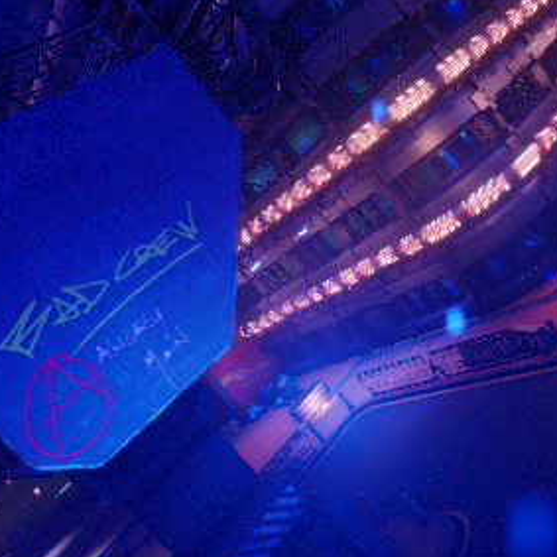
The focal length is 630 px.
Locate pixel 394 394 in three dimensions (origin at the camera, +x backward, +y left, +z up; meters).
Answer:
(-26.65, -5.04, -4.75)

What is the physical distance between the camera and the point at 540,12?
87.7 feet

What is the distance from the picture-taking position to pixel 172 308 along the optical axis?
1336 cm

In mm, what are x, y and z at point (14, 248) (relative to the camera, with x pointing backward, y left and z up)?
(-12529, 4510, 640)

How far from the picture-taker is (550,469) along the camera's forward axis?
595 inches

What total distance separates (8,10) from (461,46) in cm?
1531

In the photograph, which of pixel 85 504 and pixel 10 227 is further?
pixel 85 504

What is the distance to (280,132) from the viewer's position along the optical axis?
28624 mm

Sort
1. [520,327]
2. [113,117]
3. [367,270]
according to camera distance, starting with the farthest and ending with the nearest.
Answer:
[367,270], [520,327], [113,117]

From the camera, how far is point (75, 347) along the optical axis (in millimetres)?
12515

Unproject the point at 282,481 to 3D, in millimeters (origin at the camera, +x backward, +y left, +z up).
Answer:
(-16488, -301, -4859)

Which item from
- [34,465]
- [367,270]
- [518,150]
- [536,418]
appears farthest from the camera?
[367,270]

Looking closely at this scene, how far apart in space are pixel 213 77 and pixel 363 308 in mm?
16987

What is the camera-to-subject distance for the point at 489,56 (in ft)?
81.0

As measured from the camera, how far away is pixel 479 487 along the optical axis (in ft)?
55.6

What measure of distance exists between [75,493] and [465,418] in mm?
59545

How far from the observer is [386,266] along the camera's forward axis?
28.2 meters

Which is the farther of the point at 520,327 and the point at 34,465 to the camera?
the point at 520,327

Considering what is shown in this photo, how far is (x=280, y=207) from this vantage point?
100 feet

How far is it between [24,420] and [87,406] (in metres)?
0.95

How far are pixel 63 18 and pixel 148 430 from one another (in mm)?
12799

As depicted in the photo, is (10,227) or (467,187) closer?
(10,227)

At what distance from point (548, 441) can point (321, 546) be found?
621 centimetres
